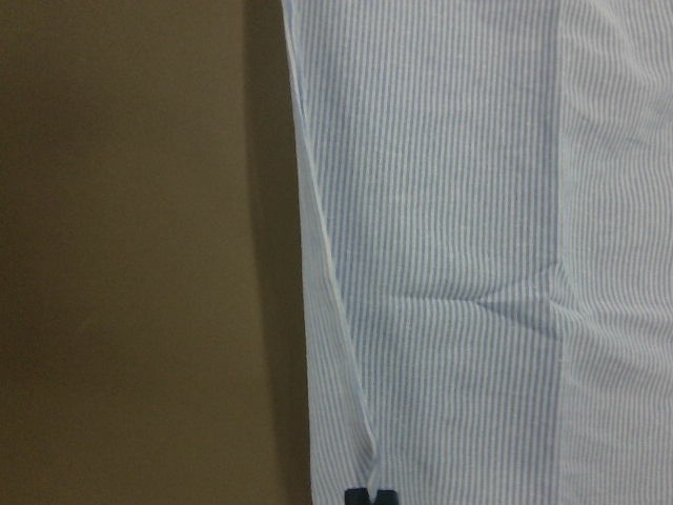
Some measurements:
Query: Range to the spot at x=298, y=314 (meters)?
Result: 0.187 m
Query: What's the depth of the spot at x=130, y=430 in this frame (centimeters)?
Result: 17.4 cm
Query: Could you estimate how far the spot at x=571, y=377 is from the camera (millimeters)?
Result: 201 mm
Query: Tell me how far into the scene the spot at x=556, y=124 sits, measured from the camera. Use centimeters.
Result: 21.1 cm
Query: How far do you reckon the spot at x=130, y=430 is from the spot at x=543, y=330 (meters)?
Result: 0.162 m
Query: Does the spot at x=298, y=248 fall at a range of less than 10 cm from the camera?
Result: no
